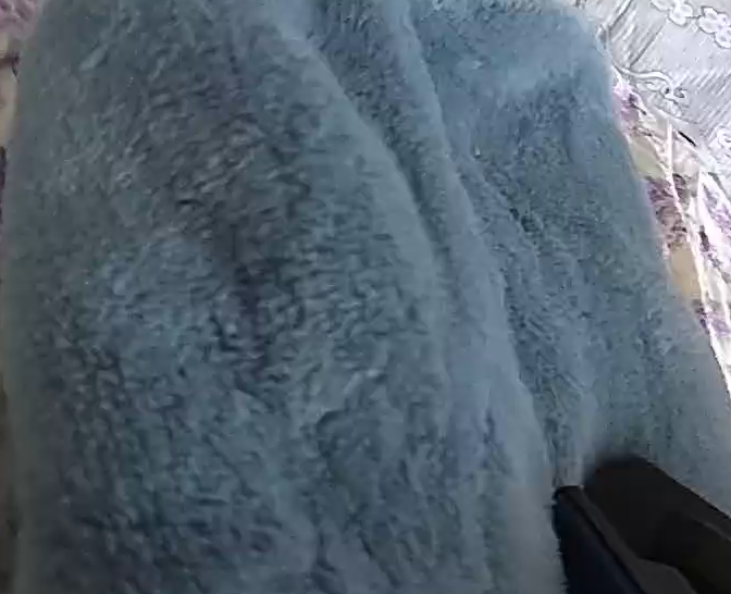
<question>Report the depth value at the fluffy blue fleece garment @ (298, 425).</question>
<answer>0.074 meters</answer>
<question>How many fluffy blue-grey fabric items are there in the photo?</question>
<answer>Just one</answer>
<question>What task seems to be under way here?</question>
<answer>It looks like the gripper is handling or folding a soft, fuzzy piece of cloth.</answer>
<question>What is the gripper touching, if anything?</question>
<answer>The dark gripper appears to be touching a fluffy blue-grey fabric item.</answer>
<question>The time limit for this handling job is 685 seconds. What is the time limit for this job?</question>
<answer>The time limit is 685 seconds.</answer>
